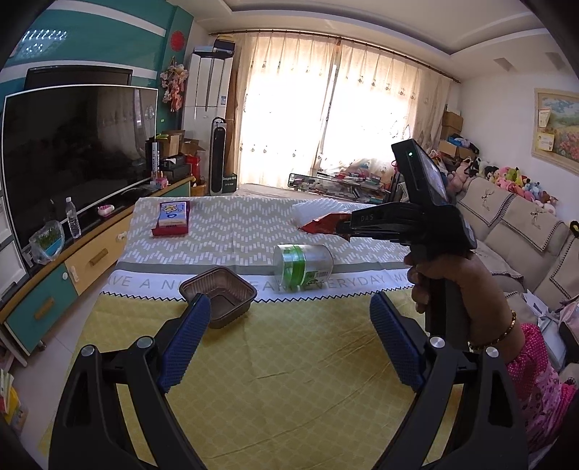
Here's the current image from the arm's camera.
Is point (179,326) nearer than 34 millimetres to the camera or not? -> No.
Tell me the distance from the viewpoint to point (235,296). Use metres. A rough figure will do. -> 0.27
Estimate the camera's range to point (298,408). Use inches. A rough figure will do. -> 6
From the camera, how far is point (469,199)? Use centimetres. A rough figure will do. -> 173
